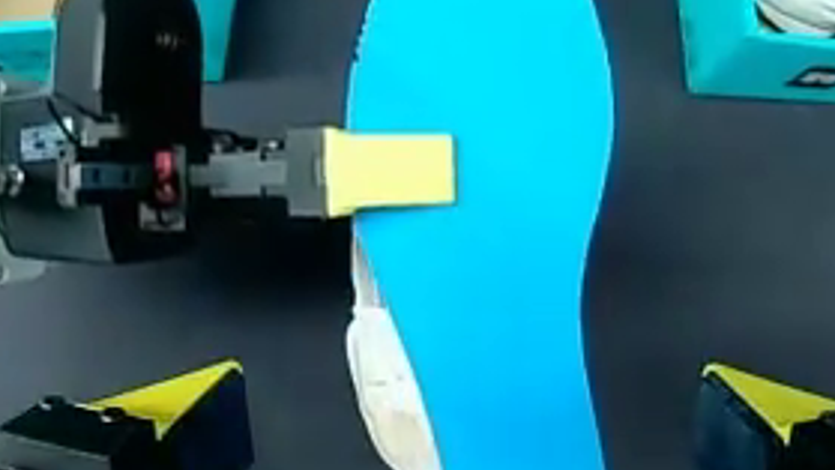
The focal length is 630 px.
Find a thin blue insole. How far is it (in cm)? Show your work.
Location: (483, 46)
Edge pixels: (363, 242), (588, 242)
Size in the image = 588 - 363 = 225 px
Actual size ≈ 7.2 cm
Depth = focal length × actual size / size in the image = 630 × 7.2 / 225 = 20.2 cm
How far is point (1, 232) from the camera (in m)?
0.201
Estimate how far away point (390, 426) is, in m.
0.431
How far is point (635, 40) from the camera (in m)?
0.574
